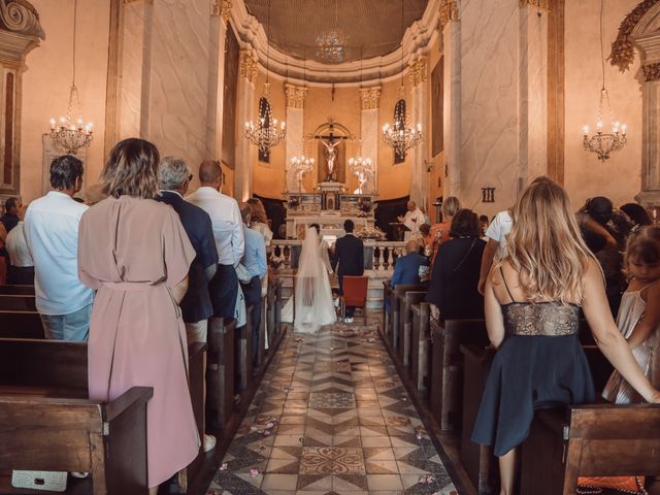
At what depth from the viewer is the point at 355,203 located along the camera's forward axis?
1741 centimetres

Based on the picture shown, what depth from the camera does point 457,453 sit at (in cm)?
359

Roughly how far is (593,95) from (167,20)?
809 cm

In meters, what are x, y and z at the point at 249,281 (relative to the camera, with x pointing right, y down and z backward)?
(-0.80, 0.33, -5.21)

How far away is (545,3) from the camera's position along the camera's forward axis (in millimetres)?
10000

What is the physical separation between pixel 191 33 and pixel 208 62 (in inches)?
51.5

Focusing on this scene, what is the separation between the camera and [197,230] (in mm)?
3225

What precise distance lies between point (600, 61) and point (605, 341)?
30.3 feet

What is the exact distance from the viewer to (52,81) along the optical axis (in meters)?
8.64

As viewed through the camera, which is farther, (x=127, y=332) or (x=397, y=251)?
(x=397, y=251)

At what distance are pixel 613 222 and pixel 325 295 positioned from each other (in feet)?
15.9

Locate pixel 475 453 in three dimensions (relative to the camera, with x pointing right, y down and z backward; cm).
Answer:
(85, 120, -307)

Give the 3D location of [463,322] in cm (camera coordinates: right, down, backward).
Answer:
(95, 53, -376)

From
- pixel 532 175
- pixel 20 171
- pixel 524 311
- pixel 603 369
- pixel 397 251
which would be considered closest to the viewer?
pixel 524 311

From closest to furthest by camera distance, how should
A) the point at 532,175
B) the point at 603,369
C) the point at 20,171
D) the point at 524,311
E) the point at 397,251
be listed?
the point at 524,311
the point at 603,369
the point at 20,171
the point at 532,175
the point at 397,251

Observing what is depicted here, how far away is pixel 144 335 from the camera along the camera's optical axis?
7.63ft

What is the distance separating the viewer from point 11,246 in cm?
533

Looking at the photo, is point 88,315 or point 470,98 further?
point 470,98

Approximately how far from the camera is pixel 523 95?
32.8 ft

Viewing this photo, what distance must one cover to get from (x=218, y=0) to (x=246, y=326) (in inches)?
410

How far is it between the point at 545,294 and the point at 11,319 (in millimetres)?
3693

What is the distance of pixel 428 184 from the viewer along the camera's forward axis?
16953mm

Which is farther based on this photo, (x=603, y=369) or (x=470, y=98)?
(x=470, y=98)
